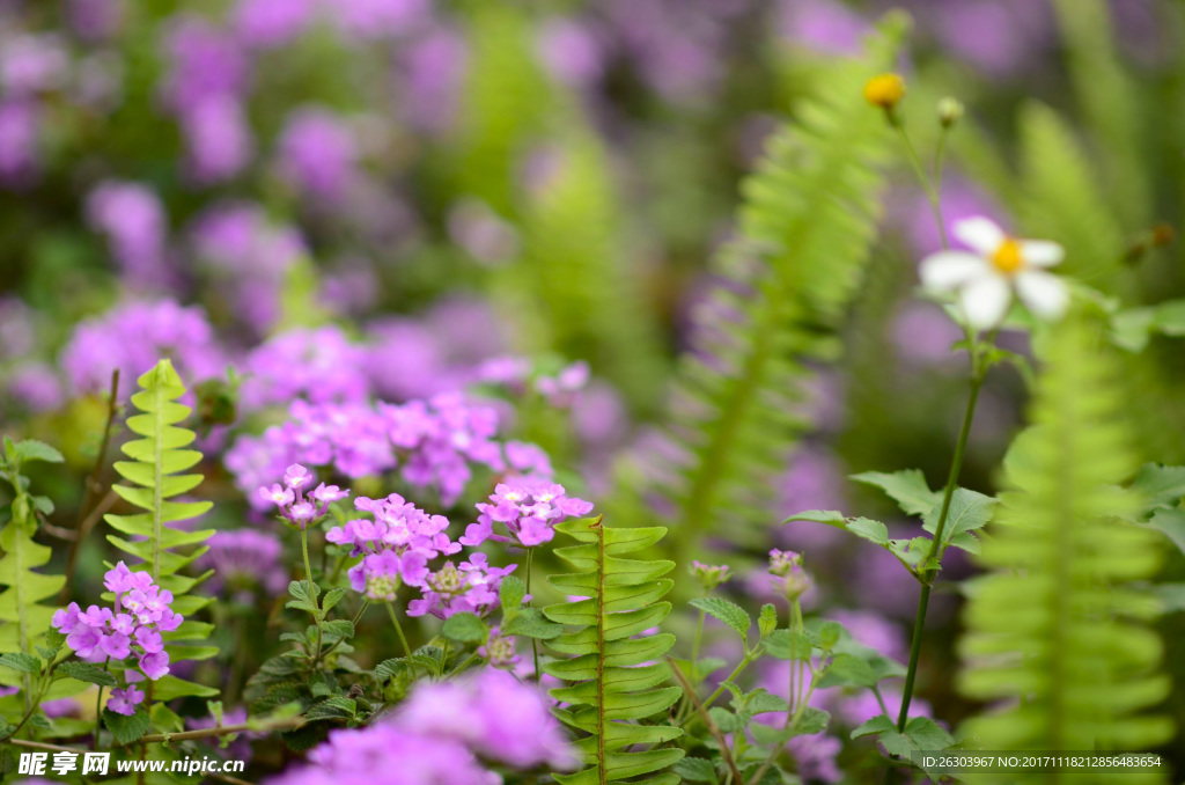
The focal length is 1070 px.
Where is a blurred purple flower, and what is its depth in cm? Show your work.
Position in the image: (141, 345)
Endpoints: (59, 357), (213, 336)
Span in the image = sqrt((213 - 59)^2 + (357 - 336)^2) = 155 px
Physical span: about 5.1 cm
Distance from the camera = focal length * physical span / span in the image = 1070 * 5.1 / 155 = 35.2 cm
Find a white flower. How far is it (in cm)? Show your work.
Position in the image: (996, 274)
Endpoints: (922, 261), (1068, 290)
Span in the image = sqrt((1068 - 922)^2 + (290 - 261)^2) = 149 px
Physical span: about 3.1 cm
Distance from the camera = focal length * physical span / span in the image = 1070 * 3.1 / 149 = 22.3 cm
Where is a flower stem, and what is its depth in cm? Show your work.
Position in the image: (936, 542)
Endpoints: (897, 731), (972, 346)
Span in the image = sqrt((972 - 897)^2 + (731 - 346)^2) = 392 px
Physical span: about 8.5 cm
Distance from the camera = focal length * physical span / span in the image = 1070 * 8.5 / 392 = 23.2 cm
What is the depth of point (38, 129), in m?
0.49
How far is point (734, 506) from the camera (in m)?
0.39
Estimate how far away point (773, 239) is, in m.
0.38
